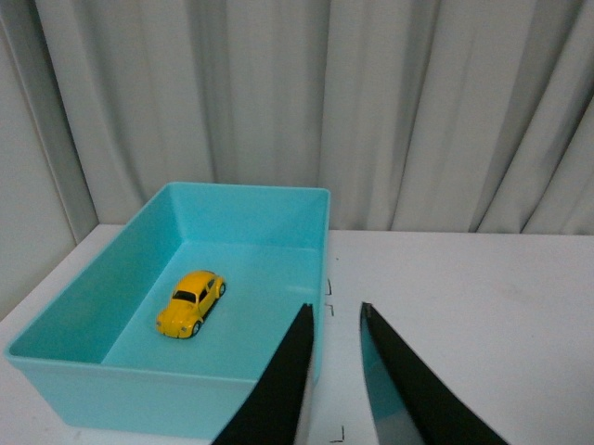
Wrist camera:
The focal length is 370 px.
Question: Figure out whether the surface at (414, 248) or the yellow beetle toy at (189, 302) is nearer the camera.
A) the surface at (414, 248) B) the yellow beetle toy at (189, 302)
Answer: B) the yellow beetle toy at (189, 302)

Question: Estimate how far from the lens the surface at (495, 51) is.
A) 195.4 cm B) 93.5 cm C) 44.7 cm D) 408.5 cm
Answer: C) 44.7 cm

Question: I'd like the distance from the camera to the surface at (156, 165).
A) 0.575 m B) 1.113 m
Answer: A) 0.575 m

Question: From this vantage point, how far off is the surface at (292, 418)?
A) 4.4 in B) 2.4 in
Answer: B) 2.4 in

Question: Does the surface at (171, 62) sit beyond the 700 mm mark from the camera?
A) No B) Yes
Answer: A) No

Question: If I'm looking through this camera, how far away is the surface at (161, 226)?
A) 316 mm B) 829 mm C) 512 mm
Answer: C) 512 mm

